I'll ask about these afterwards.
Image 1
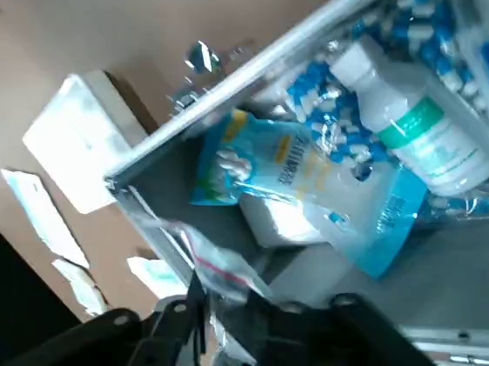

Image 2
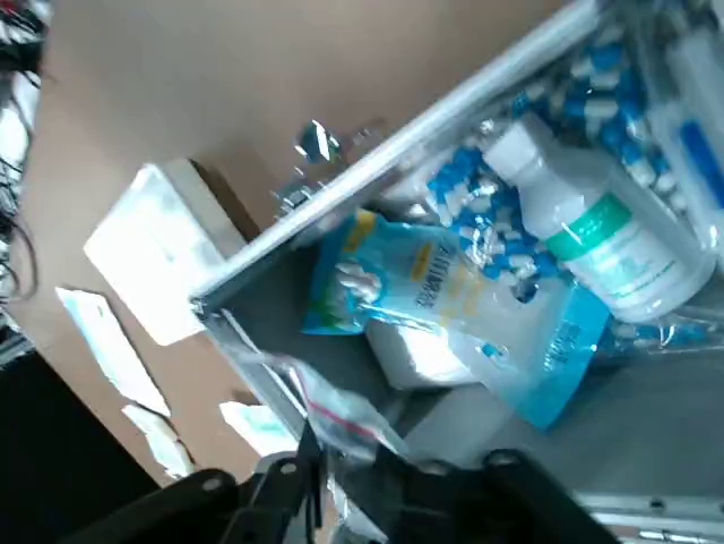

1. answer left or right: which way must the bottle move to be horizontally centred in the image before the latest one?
left
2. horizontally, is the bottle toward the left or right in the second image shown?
right
